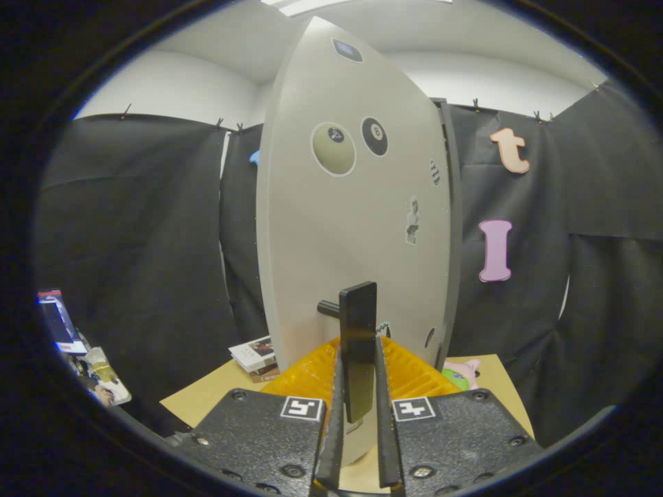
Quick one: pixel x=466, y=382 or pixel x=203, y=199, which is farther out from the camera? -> pixel x=203, y=199
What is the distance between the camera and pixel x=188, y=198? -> 95.5 cm
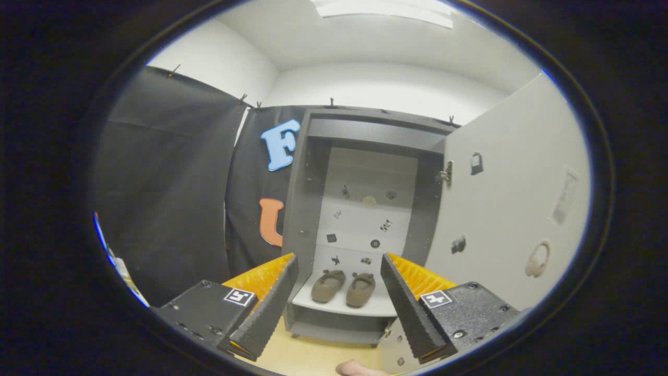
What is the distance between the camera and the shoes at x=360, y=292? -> 42.3 cm
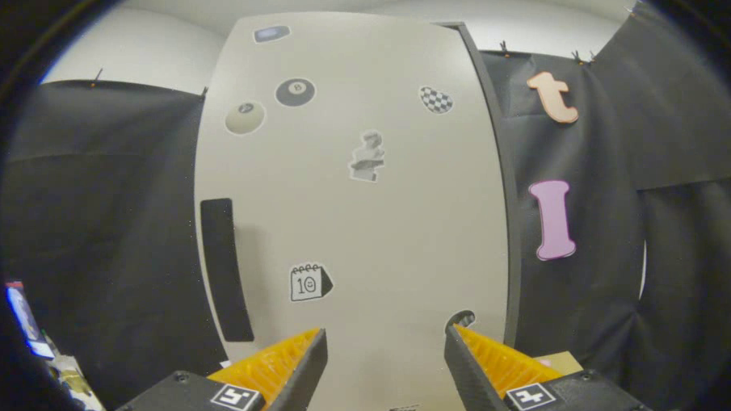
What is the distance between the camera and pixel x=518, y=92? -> 77.0 cm
